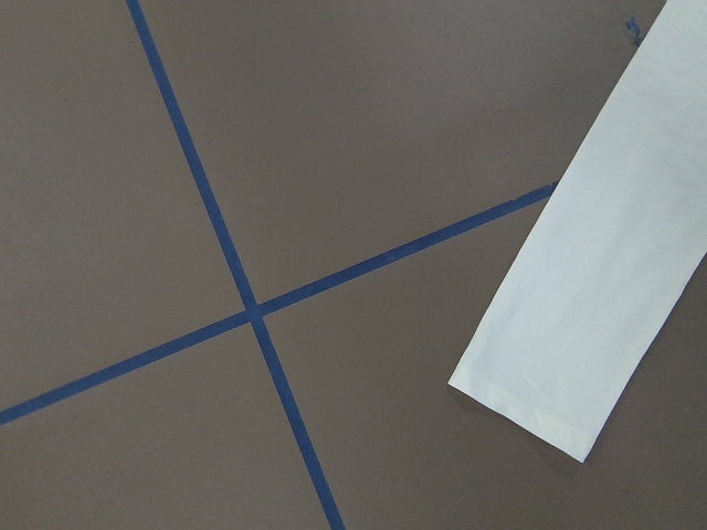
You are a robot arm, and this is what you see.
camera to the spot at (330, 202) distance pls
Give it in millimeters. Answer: The camera is 421 millimeters from the spot at (330, 202).
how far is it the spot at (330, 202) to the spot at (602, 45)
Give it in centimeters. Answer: Close to 27.9 centimeters.
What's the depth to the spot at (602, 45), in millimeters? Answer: Maybe 451 millimeters.
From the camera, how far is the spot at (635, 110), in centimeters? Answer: Looks like 44.0 centimeters.
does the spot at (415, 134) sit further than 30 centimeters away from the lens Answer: yes
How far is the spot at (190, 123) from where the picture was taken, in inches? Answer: Somewhere near 16.9 inches.
